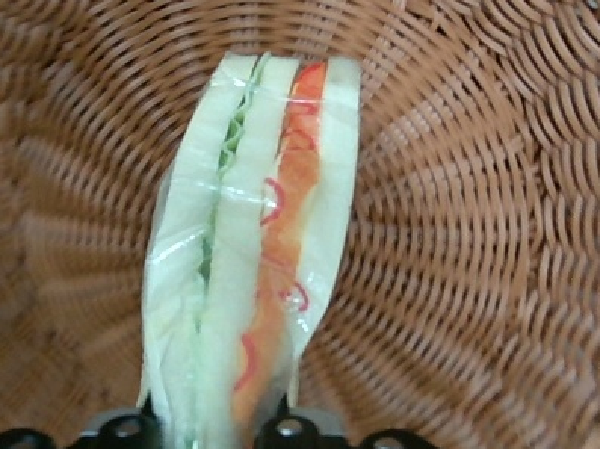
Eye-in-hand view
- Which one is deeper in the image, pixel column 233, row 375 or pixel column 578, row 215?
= pixel column 578, row 215
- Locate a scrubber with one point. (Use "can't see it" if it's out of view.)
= can't see it
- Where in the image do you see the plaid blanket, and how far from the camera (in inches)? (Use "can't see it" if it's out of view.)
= can't see it
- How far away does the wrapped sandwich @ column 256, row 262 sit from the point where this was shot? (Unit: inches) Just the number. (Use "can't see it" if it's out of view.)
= 5.7
